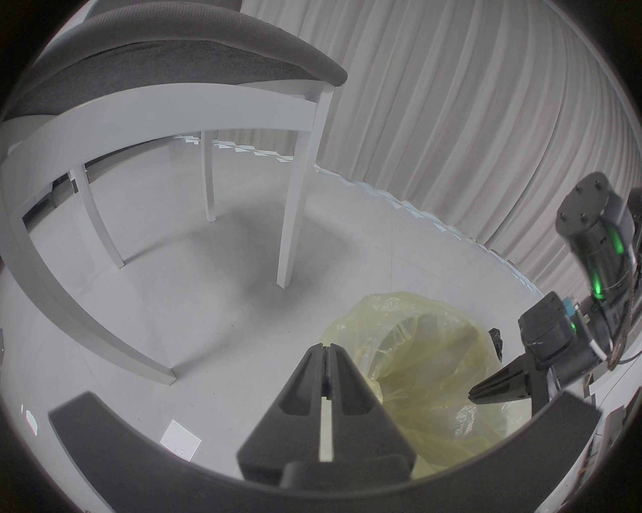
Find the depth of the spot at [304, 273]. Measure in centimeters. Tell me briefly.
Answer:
The spot at [304, 273] has a depth from the camera of 49.1 cm.
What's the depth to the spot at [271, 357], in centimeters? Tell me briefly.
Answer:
The spot at [271, 357] has a depth from the camera of 31.3 cm.
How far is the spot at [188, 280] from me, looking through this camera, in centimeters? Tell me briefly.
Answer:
The range from the camera to the spot at [188, 280] is 37.1 cm.
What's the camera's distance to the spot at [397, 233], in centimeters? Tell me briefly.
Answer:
The camera is separated from the spot at [397, 233] by 81.5 cm.
